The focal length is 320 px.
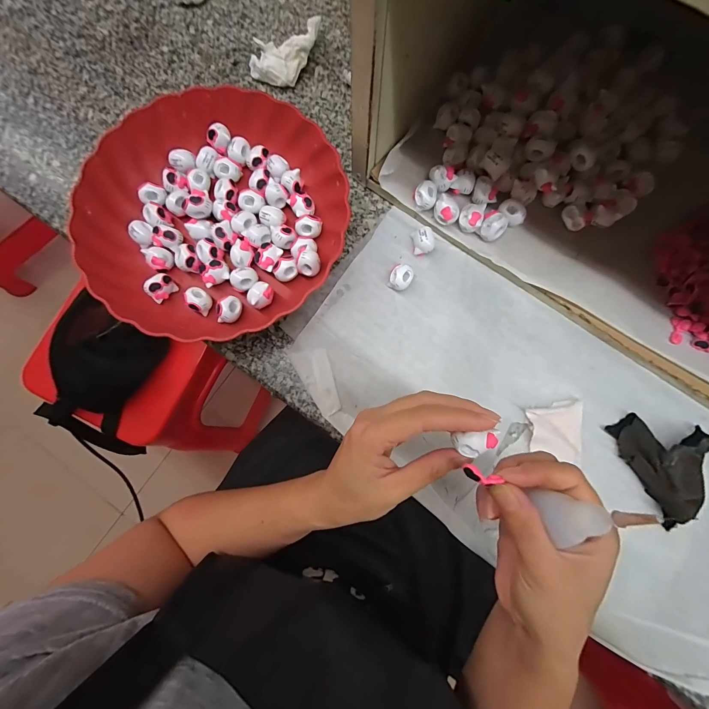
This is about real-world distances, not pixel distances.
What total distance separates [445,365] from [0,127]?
1.901 feet

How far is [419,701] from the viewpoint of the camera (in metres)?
0.202

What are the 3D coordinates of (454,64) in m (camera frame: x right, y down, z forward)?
(0.102, -0.295, 0.330)

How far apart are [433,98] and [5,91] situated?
1.681 ft

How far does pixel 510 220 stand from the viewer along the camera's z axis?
30.3cm

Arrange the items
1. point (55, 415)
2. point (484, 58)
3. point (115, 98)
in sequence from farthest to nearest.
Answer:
point (55, 415), point (115, 98), point (484, 58)

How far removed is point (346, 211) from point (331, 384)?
158 millimetres

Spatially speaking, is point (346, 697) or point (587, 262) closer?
point (346, 697)

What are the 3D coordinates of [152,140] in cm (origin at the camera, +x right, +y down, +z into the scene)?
(-20.7, -22.0, 33.3)

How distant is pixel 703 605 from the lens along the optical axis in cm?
28.1

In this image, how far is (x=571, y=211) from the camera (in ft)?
1.010

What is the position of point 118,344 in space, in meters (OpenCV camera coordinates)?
(-0.396, -0.017, 0.544)

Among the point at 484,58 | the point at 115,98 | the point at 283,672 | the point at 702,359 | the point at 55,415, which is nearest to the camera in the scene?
the point at 283,672

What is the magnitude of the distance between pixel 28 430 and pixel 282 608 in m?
1.938

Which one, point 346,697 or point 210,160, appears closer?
point 346,697

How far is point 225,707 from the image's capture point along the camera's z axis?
0.569 feet

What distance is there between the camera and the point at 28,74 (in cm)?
39.3

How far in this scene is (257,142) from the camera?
343 millimetres

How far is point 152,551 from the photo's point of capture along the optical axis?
0.270 metres

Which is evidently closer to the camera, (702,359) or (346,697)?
(346,697)

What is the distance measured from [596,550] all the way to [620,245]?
288 mm

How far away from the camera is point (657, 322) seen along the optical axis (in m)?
0.303

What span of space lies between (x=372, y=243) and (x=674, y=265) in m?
0.287
